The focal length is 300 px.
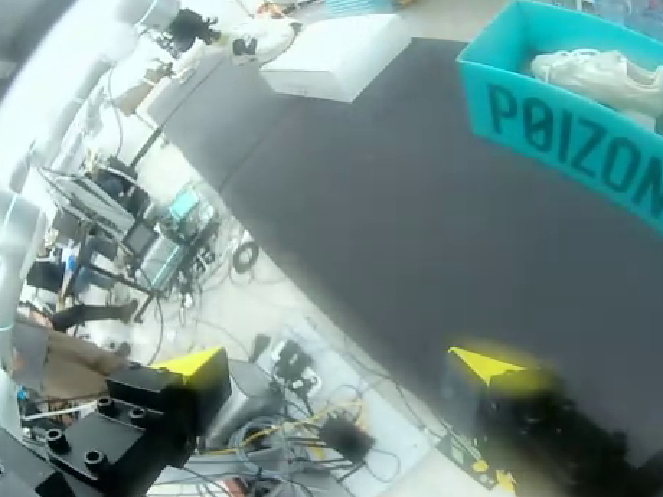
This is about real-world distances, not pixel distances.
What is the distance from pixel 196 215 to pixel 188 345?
0.956 metres

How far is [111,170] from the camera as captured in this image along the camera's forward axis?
345.7 cm

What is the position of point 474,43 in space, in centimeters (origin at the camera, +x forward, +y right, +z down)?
(35.5, 22.0, -31.8)

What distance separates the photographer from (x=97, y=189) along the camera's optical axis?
1.737 metres

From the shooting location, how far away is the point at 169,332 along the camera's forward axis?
1902 millimetres

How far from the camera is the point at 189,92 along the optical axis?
158.1cm

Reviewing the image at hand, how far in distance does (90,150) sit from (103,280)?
2.596 metres

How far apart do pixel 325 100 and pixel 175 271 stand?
178.4 cm

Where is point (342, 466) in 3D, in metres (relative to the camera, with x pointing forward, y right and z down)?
(0.903, 0.033, 0.793)

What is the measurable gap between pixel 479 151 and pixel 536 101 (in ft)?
0.526

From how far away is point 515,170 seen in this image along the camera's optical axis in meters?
0.407

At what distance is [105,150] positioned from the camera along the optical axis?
357.5 cm

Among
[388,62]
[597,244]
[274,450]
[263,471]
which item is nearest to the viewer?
[597,244]

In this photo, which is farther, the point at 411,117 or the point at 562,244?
the point at 411,117

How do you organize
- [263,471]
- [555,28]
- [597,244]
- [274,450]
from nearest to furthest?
[597,244] → [555,28] → [263,471] → [274,450]

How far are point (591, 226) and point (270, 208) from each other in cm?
60.8

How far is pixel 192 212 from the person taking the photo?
215.4 cm

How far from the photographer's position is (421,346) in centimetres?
38.2

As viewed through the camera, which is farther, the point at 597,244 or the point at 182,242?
the point at 182,242

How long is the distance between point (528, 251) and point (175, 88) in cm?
256.1

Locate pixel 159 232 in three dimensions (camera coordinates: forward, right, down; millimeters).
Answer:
(1870, -1194, -105)

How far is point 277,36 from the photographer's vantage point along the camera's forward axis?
0.585m

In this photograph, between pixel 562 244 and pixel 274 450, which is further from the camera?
pixel 274 450
